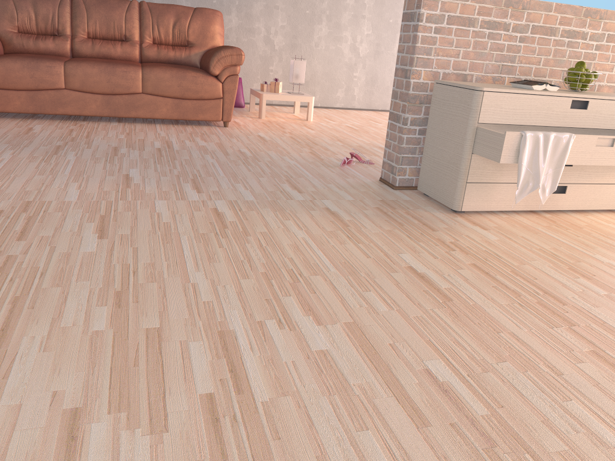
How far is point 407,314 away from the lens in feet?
5.20

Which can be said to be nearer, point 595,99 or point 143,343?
point 143,343

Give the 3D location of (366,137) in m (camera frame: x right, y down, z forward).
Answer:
(0.52, -0.81, 4.65)

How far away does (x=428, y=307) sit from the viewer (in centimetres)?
164

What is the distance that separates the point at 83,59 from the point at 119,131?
810 mm

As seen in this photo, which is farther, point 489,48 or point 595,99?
point 489,48

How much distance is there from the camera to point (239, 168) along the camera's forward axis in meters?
3.16

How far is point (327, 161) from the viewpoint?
356cm

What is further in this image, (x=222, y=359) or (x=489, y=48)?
(x=489, y=48)

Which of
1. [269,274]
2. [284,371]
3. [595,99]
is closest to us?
[284,371]

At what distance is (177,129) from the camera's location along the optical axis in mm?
4236

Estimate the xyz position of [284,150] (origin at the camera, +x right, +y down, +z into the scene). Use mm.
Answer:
(-165, -572, 3800)

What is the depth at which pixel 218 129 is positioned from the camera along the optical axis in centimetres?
440

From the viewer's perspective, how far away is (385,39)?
6.44m

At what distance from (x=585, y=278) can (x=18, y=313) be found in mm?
1881

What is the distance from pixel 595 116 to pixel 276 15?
4.19 meters

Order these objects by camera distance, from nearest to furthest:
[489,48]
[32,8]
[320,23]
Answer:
[489,48] < [32,8] < [320,23]

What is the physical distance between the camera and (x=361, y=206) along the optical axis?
2.62 meters

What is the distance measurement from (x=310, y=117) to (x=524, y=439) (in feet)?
14.9

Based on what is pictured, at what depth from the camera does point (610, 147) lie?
2.50m

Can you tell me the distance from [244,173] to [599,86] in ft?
7.10

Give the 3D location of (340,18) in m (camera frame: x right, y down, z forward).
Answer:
(0.39, -2.46, 6.20)

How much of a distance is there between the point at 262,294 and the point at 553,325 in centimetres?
88
